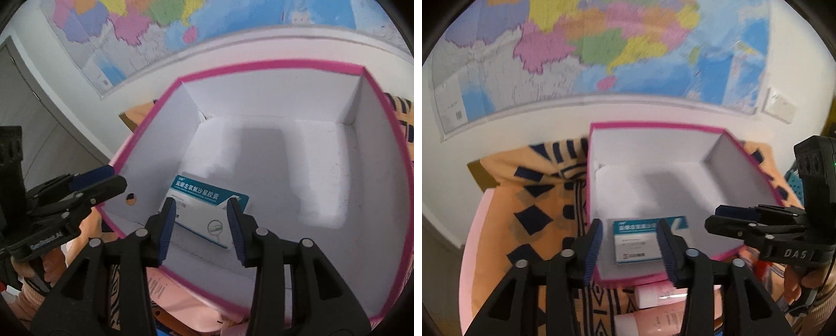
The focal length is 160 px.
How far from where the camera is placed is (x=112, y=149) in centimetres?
115.8

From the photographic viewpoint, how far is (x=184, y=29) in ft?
0.67

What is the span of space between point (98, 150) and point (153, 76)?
1.15 m

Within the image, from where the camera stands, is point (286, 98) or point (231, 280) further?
point (286, 98)

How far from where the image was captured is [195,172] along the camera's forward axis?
0.827 ft

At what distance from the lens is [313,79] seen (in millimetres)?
142

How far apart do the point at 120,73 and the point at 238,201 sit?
45.0cm

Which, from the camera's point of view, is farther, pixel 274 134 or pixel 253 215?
pixel 274 134

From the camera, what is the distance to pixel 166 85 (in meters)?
0.35

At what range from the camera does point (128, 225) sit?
166mm

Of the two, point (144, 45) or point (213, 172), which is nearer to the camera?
point (213, 172)

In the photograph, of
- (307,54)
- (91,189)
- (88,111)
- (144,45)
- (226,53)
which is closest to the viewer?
(91,189)

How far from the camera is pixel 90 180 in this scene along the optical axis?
149mm

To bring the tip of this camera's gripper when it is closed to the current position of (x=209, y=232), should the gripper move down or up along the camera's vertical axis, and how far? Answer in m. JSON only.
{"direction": "down", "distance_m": 0.044}

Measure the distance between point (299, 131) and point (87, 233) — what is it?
486 mm

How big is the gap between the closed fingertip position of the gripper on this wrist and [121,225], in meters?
0.09

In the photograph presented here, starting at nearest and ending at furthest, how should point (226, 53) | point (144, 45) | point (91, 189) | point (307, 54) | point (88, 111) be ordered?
point (91, 189), point (307, 54), point (226, 53), point (144, 45), point (88, 111)

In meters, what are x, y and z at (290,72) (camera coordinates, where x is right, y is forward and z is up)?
(0.114, 0.153, 0.113)

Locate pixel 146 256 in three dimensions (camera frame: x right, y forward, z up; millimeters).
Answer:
(-25, 61, -44)

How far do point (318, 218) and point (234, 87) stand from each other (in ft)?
0.69

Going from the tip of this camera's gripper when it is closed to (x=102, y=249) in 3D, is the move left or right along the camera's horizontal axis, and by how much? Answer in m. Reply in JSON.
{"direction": "left", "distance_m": 0.049}

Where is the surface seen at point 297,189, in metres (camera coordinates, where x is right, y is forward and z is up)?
(0.117, 0.165, -0.033)

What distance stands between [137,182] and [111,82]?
40.9 cm

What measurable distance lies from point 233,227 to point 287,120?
20.5cm

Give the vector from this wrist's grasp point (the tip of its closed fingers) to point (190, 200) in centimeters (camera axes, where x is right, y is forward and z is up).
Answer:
(-1.4, 7.4, -1.2)

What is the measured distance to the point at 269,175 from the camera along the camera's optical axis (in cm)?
19.3

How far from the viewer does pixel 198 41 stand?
0.22 m
